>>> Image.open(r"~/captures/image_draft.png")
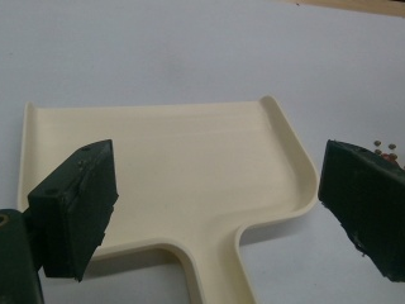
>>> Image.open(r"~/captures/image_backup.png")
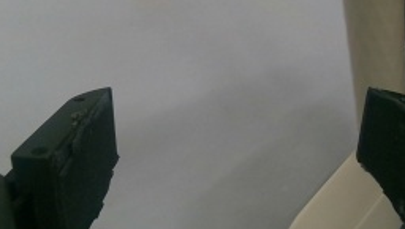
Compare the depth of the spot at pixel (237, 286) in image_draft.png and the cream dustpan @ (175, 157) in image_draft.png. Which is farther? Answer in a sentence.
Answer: The cream dustpan @ (175, 157) in image_draft.png is further away.
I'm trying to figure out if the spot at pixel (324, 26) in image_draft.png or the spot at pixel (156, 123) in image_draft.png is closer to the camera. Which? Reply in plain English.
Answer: The spot at pixel (156, 123) in image_draft.png, by the look of it.
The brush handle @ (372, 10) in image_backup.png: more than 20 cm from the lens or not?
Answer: no
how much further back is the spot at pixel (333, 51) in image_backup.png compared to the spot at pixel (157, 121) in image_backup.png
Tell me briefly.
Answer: Roughly 9.9 cm farther from the camera.
